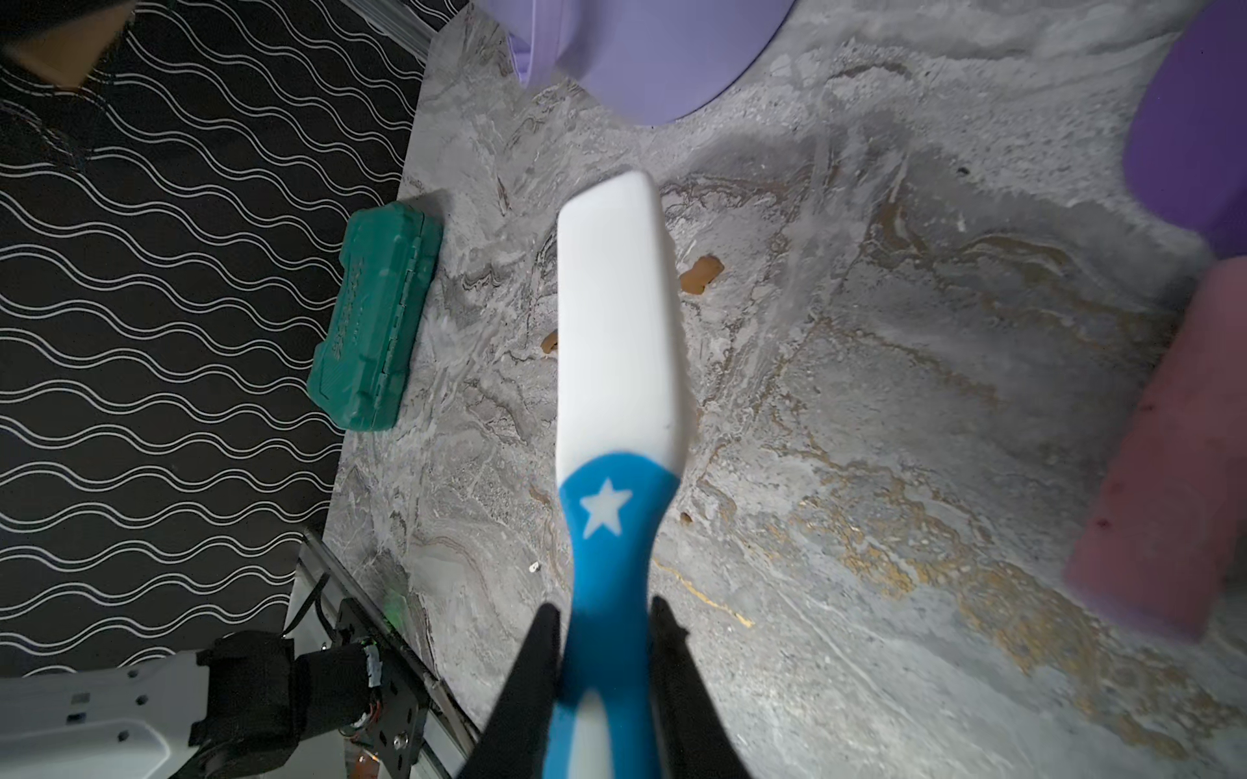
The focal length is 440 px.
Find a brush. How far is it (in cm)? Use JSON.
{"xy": [617, 303], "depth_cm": 11.7}
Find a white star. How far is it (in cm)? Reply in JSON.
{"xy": [606, 506], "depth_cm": 9.3}
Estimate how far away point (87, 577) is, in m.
0.485
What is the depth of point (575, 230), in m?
0.134
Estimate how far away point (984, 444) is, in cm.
16.5
